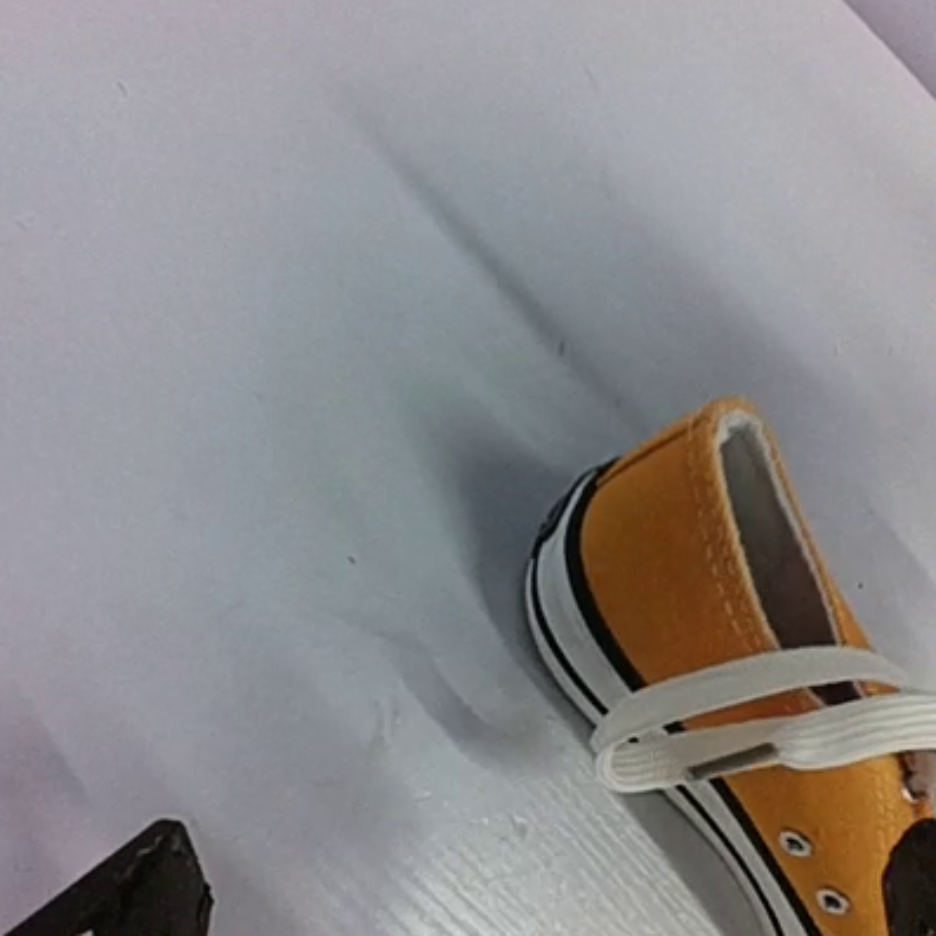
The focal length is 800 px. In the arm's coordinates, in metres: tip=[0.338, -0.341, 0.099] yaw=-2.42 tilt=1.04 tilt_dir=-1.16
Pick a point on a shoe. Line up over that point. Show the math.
Shoe: pixel (691, 618)
Spot straight below the gripper: (371, 868)
Error right in the image ~ 0.052 m
Error up in the image ~ 0.053 m
Image right, in the arm's axes = (cos(yaw), sin(yaw)) = (cos(-2.42), sin(-2.42)) = (-0.751, -0.661)
Image up, in the arm's axes = (-sin(yaw), cos(yaw)) = (0.661, -0.751)
Move = error right * image right + error up * image up = 0.052 * (-0.751, -0.661) + 0.053 * (0.661, -0.751) = (-0.004, -0.074) m
New position = tip + move = (0.338, -0.341) + (-0.004, -0.074) = (0.334, -0.415) m
Distance to move = sqrt((-0.004)**2 + (-0.074)**2) = 0.074 m
Already lined up (within 0.02 m)? 0.074 >= 0.02, so no
